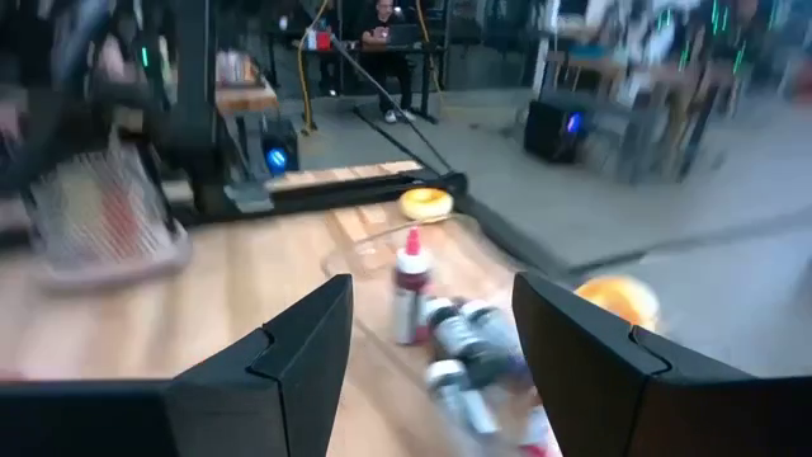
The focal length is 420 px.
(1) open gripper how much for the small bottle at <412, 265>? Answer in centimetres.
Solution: 3
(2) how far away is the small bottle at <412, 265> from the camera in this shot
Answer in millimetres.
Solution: 375
